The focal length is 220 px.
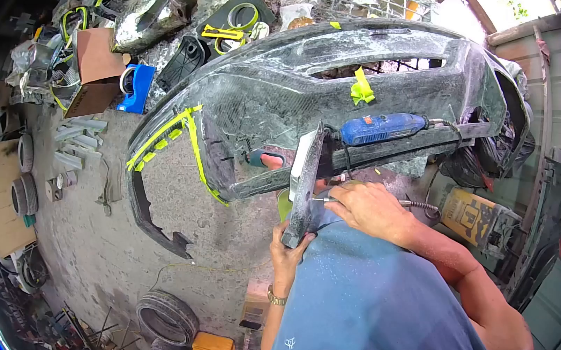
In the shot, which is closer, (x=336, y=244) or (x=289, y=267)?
(x=336, y=244)

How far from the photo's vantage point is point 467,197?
3.474 feet

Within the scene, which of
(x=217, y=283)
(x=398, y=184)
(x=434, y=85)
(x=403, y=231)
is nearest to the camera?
(x=403, y=231)

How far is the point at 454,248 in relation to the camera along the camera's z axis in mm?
252

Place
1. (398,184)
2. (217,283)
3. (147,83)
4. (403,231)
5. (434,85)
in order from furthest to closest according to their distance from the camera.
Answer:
1. (217,283)
2. (398,184)
3. (147,83)
4. (434,85)
5. (403,231)

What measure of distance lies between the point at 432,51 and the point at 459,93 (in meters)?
0.122

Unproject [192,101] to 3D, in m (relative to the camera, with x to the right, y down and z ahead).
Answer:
(-0.194, -0.161, 0.422)

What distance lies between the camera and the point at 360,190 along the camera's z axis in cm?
30.3

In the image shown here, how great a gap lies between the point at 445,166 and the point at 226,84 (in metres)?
1.555

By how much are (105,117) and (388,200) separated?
219.8cm

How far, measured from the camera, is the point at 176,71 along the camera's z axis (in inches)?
21.30

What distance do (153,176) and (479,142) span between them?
2364 millimetres

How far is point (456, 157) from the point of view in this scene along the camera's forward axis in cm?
107.1

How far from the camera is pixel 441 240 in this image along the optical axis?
260 millimetres

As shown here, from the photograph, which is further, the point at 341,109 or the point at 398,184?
the point at 398,184

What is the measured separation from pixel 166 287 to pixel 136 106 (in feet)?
6.178

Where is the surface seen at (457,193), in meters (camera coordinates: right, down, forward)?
(1.301, 0.122, 1.180)

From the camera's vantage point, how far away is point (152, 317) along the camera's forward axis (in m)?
1.720

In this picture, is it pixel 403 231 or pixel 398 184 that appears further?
pixel 398 184

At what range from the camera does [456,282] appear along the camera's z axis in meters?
0.246

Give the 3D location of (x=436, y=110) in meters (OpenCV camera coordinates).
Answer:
(0.371, -0.159, 0.396)

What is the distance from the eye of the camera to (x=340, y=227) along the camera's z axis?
0.383 m

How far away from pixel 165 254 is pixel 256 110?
5.792ft
